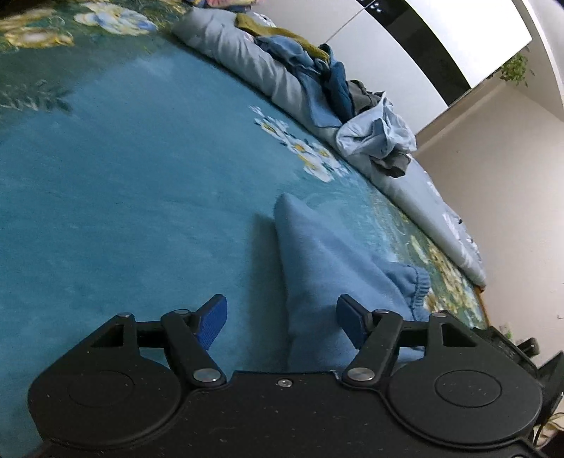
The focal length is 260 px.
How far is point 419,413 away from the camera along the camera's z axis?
0.139ft

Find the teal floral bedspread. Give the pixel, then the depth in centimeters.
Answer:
(123, 197), 16.7 centimeters

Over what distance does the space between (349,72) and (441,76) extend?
74.7cm

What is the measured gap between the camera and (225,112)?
1.137ft

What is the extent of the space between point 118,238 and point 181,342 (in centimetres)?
11.2

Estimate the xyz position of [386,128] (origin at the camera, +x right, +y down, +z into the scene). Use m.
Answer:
(0.235, -0.247, 0.547)

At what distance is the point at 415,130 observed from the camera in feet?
6.068

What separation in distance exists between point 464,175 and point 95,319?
3369 millimetres

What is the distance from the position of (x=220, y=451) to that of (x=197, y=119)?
1.071 feet

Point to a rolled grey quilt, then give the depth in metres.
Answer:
(247, 60), 0.419 metres

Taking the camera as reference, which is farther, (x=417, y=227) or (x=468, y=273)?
(x=468, y=273)

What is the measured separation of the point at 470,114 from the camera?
274.0cm

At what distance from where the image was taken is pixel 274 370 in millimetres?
173

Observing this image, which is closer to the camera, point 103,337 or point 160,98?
point 103,337

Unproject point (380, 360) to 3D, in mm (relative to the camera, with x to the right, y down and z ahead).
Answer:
(27, 36, 66)

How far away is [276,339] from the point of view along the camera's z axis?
0.192 meters

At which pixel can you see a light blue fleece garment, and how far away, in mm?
(328, 268), 192 mm

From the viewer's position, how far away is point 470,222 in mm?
2245

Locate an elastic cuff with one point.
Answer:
[420, 282]

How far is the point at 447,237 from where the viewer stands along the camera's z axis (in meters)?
0.765

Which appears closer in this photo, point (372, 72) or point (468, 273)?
point (468, 273)
